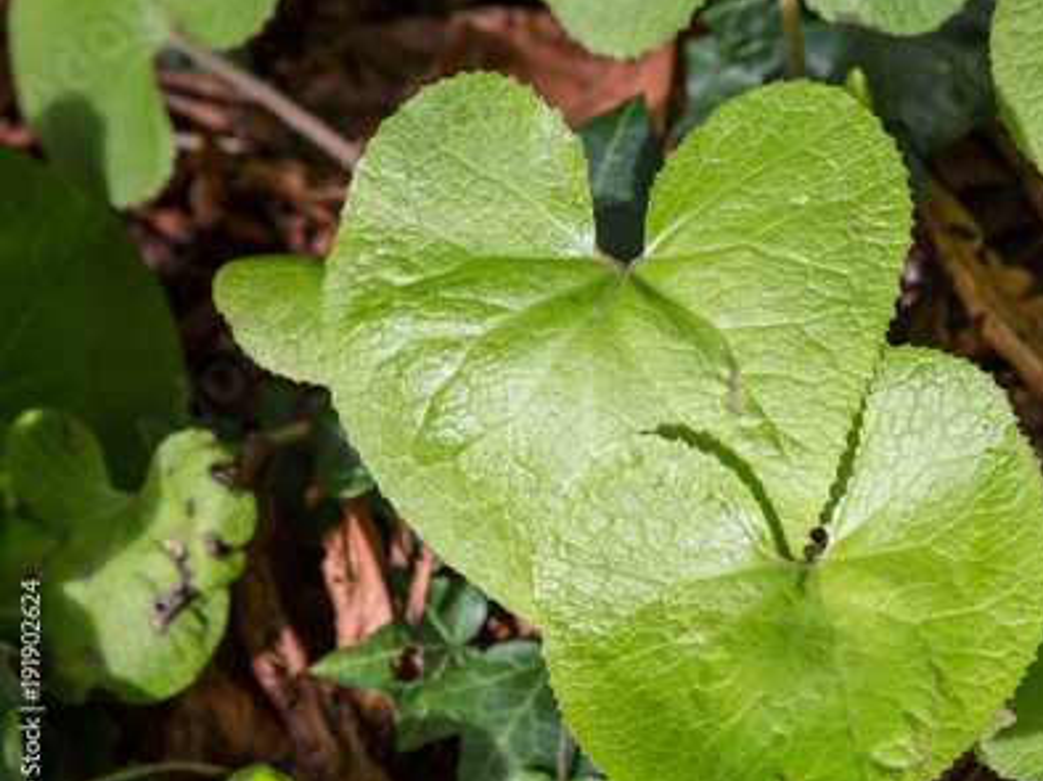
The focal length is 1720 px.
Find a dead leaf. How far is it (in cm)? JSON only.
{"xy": [1017, 321], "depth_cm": 35.9}
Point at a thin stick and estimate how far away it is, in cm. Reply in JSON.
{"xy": [271, 101], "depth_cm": 38.9}
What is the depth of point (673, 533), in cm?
27.2
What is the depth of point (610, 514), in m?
0.27
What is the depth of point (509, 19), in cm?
43.1
